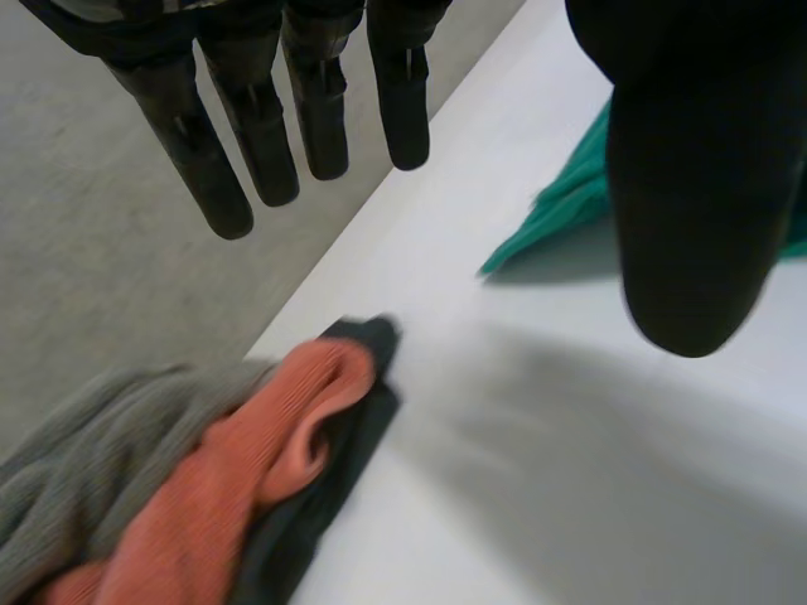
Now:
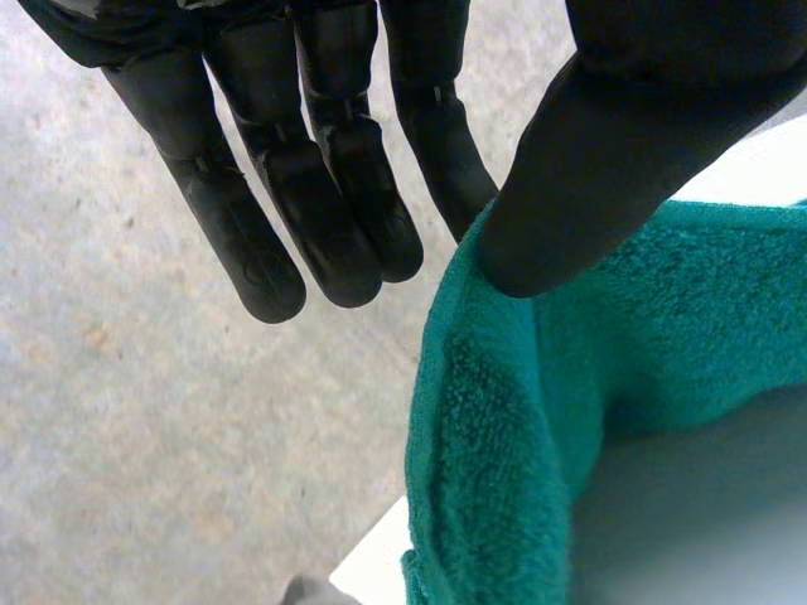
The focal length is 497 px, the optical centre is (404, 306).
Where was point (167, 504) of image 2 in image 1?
[36, 325]
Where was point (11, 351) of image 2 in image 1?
out of view
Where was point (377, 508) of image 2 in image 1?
[268, 310]
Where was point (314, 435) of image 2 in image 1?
[189, 243]
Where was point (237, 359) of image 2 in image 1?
[83, 166]
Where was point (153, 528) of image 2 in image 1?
[27, 350]
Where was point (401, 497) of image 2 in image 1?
[291, 297]
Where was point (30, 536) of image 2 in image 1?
out of view
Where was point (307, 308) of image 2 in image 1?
hidden
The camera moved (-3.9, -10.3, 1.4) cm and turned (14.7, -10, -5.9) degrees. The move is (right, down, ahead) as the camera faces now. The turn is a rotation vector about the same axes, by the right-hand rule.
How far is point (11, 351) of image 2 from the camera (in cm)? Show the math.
Same point in image 1: out of view, so can't triangulate
Estimated depth ≈ 55.0 cm
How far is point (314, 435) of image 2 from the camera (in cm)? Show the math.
Same point in image 1: (189, 243)
Lens distortion: small
With the camera's turn undone = (189, 243) rotated by (-14.7, 10, 5.9) degrees = (287, 355)
Shift in y = 355 - 435 = -80 px
Pixels from centre = 355 - 306 = 49 px
Depth = (focal length × move down - pixels from centre × move ahead) / shift = (497 × (-10.3) - 49 × 1.4) / (-80) = (-5119.1 - 68.6) / (-80) = -5187.7 / (-80) = 64.8 cm
